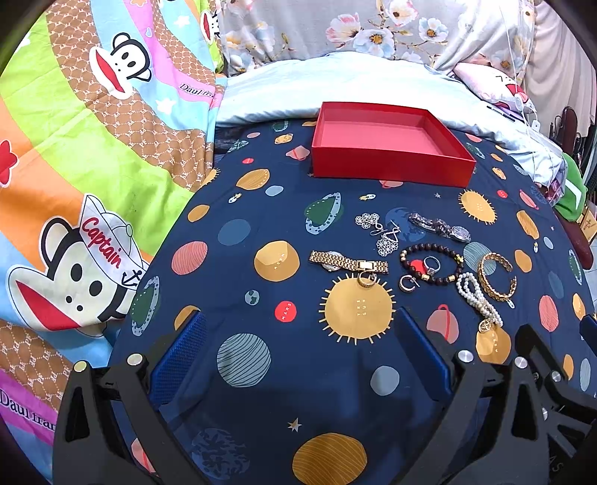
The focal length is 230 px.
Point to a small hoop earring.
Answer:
[407,284]

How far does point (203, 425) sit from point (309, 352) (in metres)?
0.111

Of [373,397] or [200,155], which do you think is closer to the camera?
[373,397]

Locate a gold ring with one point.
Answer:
(367, 280)

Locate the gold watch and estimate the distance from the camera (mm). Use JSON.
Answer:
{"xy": [347, 263], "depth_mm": 218}

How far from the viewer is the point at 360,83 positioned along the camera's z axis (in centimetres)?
59.2

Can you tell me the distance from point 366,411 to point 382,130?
471 millimetres

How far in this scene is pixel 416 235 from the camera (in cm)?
23.5

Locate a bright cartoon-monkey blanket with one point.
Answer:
(75, 157)

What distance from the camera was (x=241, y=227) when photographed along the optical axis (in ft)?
0.875

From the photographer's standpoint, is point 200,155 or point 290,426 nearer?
point 290,426

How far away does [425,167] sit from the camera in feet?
0.873

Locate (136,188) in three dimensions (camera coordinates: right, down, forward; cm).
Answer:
(-26.0, -8.6, 29.4)

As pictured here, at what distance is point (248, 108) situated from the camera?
47.4 cm

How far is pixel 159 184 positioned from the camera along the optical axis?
33.5cm

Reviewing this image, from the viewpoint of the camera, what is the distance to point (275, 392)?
14.8 centimetres

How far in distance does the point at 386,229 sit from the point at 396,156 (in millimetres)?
102

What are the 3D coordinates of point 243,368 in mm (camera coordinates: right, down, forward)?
(-45, 102, 162)

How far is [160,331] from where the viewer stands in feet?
0.613

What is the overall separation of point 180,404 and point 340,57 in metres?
1.328

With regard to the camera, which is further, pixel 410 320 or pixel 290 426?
pixel 290 426
